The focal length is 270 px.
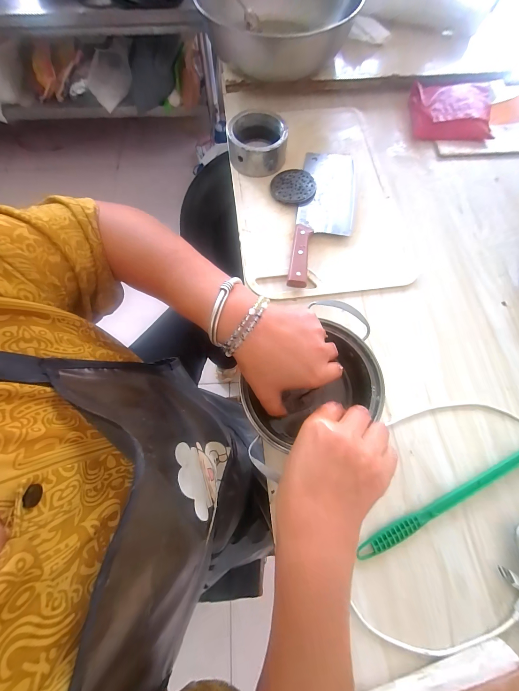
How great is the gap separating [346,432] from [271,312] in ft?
0.408

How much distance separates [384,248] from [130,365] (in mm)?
421

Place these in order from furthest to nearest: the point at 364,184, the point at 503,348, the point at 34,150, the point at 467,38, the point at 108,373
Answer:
the point at 34,150
the point at 467,38
the point at 364,184
the point at 503,348
the point at 108,373

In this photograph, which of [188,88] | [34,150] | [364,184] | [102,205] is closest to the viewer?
[102,205]

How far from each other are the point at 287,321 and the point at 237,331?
5.0 centimetres

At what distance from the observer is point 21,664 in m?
0.133

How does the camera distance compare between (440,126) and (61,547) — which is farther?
(440,126)

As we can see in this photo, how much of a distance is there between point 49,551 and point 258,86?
2.449 ft

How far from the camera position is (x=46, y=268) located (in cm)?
22.9

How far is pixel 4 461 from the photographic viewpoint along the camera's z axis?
6.21 inches

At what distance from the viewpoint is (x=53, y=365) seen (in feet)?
0.699

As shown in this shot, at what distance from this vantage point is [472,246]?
442mm

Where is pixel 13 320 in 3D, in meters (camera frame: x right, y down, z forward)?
(-0.188, -0.019, 0.204)

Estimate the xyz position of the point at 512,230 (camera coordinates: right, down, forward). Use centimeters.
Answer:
(42.9, -19.5, 45.2)

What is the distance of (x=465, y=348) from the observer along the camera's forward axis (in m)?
0.401

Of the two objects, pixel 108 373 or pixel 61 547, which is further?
pixel 108 373

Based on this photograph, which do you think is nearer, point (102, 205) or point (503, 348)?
point (102, 205)

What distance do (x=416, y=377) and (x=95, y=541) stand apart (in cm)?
40.7

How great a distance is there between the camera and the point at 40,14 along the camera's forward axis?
879 millimetres

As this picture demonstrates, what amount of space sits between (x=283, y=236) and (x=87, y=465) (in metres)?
0.407

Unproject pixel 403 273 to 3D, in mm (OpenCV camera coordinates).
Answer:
(232, -117, 429)

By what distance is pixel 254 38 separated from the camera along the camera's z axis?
0.446 meters

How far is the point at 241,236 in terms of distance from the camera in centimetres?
45.4
